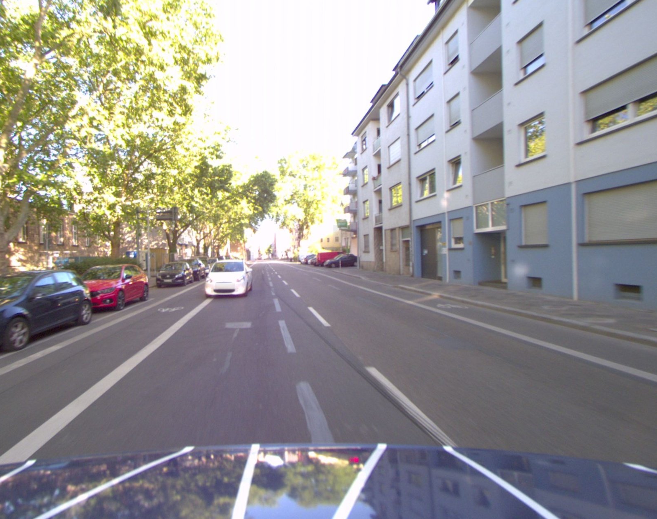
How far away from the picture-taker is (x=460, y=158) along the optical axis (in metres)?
18.0

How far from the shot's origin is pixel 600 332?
8.71 meters

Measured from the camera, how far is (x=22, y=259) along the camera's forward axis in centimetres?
3190

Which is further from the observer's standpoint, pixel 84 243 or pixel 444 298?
pixel 84 243

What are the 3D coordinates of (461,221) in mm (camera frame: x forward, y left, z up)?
(18268, -5652, 1715)

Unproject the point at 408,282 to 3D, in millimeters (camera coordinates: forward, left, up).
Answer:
(21824, -4090, -1242)

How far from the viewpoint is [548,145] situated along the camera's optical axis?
1286 cm

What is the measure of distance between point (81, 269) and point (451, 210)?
19231 millimetres

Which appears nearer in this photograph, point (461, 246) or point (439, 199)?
point (461, 246)

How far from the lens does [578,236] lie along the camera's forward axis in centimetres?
1196

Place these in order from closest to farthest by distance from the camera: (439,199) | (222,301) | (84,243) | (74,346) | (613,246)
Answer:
(74,346) → (613,246) → (222,301) → (439,199) → (84,243)

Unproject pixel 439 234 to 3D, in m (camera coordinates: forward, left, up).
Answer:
(20.99, -5.46, 1.33)

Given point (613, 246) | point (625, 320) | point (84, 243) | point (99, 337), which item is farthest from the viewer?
point (84, 243)

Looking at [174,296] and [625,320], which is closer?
[625,320]

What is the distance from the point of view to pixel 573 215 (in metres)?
12.1

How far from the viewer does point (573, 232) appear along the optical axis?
1215cm

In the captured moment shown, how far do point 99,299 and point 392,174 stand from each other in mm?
20793

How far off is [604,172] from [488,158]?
21.0 feet

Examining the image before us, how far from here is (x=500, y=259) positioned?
56.7 ft

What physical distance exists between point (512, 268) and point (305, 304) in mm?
7435

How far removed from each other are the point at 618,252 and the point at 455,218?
8103 mm

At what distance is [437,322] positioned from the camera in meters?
10.1

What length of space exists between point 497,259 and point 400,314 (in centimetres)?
801
